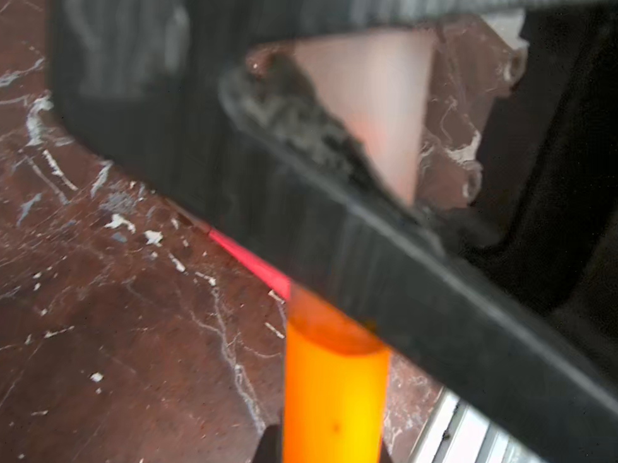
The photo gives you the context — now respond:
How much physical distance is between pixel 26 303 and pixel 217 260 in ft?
0.354

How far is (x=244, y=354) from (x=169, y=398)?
4.9 cm

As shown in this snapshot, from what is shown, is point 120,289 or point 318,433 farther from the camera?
point 120,289

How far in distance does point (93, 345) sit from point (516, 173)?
24.7 cm

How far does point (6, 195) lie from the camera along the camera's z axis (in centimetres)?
25.9

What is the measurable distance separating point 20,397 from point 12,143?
0.143 m

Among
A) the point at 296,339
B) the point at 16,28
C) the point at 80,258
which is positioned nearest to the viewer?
the point at 296,339

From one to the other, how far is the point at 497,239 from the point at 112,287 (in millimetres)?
246

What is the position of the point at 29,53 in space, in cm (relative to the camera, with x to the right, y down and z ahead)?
(-19.4, -11.7, 29.7)

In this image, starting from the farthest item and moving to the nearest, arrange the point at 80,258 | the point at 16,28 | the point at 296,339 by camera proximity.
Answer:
the point at 16,28
the point at 80,258
the point at 296,339

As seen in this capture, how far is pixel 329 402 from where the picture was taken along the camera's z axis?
62mm

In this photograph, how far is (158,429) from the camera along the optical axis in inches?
9.64

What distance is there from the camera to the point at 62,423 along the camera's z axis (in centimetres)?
23.0

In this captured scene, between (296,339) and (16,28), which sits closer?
(296,339)

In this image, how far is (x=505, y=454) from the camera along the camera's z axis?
32.0 centimetres

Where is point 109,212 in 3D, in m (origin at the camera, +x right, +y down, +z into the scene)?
(-0.127, -0.013, 0.278)

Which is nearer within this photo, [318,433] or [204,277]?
[318,433]

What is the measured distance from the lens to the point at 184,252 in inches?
11.29

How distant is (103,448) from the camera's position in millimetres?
233

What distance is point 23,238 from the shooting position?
10.03 inches

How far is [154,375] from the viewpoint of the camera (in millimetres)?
254

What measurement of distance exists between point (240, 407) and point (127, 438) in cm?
6.2

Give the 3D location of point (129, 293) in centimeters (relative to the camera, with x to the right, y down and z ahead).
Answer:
(-10.8, 3.4, 26.5)
